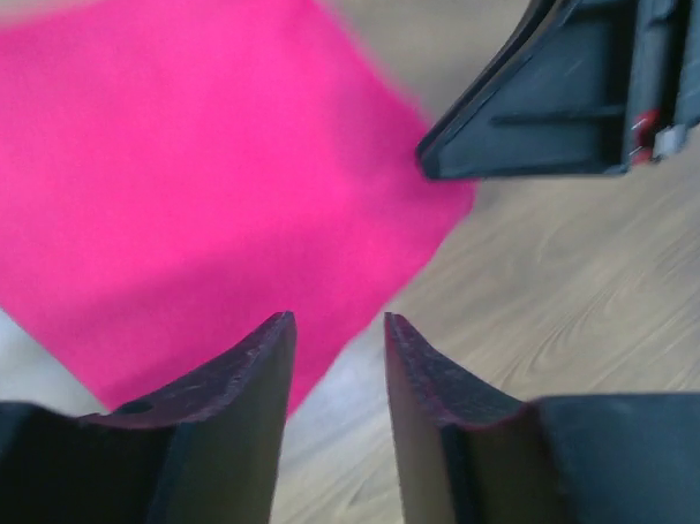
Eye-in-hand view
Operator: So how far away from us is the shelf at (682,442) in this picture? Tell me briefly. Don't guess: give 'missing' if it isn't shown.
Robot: missing
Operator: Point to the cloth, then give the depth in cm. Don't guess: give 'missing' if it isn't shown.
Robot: (192,173), 22.0 cm
